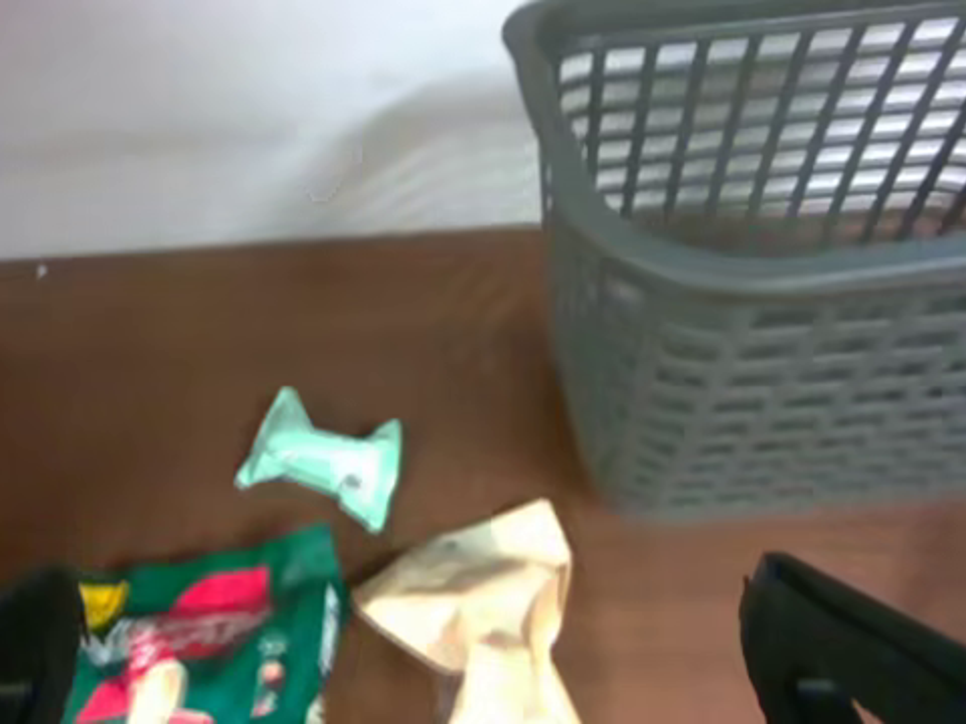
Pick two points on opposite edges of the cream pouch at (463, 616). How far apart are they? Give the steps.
Real size: about 12.8 cm
Edge pixels: (364, 621), (565, 611)
Size in pixels = sqrt((565 - 364)^2 + (621 - 611)^2) = 201 px
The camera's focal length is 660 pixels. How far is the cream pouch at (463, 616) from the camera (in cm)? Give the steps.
Depth = focal length * real size / size in pixels = 660 * 12.8 / 201 = 42.0 cm
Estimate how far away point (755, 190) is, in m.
0.535
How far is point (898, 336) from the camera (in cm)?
29.4
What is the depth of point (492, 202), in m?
0.697
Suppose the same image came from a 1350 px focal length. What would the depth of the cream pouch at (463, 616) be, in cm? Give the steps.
Depth = focal length * real size / size in pixels = 1350 * 12.8 / 201 = 86.0 cm
